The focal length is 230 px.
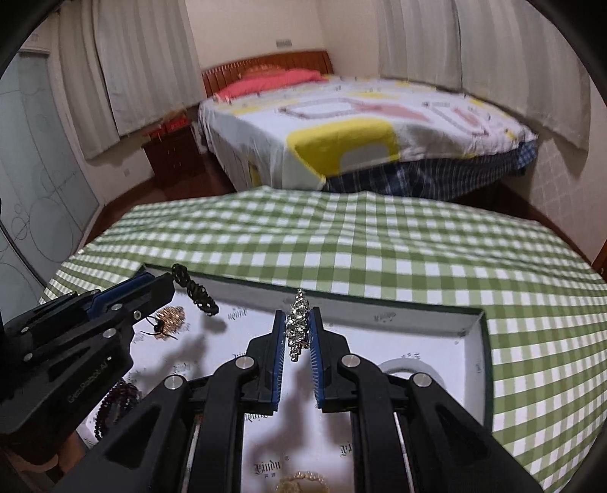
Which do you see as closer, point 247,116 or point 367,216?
point 367,216

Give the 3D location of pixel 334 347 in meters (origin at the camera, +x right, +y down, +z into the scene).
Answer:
(0.015, 0.033, 0.084)

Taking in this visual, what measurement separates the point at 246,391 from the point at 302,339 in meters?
0.06

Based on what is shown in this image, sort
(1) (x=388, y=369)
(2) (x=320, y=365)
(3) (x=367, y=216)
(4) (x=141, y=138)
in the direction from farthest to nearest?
(4) (x=141, y=138)
(3) (x=367, y=216)
(1) (x=388, y=369)
(2) (x=320, y=365)

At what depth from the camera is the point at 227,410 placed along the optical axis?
0.05 meters

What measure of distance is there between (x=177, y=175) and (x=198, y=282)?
197.2 centimetres

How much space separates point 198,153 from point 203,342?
2.00 m

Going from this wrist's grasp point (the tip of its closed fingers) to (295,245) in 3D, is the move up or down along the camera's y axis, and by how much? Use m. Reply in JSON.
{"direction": "up", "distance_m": 0.051}

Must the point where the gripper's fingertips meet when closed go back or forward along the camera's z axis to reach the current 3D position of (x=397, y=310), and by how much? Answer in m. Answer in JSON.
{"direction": "forward", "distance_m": 0.019}

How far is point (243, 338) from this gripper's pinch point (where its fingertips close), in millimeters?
72

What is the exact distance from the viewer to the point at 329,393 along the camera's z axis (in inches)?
2.43

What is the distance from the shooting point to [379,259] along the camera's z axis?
203mm

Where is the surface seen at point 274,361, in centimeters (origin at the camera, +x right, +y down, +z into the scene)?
(-0.8, 3.6, 7.8)

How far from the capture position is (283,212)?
1.025 ft

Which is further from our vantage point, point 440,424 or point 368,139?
point 368,139

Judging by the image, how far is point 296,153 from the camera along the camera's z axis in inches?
12.91

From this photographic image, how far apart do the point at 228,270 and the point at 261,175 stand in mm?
323

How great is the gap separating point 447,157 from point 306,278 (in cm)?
51.2

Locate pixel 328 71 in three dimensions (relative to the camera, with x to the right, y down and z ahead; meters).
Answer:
(0.366, -2.086, 1.911)

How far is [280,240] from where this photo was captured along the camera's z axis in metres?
0.24

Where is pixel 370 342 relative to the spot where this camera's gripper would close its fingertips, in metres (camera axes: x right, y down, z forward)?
(0.055, 0.025, 0.032)

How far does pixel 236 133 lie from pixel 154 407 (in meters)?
0.67

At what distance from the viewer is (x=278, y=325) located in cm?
10.0

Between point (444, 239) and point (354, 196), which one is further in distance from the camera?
point (354, 196)

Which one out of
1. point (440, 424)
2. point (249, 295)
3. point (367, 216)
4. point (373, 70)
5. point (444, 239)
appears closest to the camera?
point (440, 424)

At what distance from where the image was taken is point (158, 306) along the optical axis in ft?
0.41

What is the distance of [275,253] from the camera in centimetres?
23.3
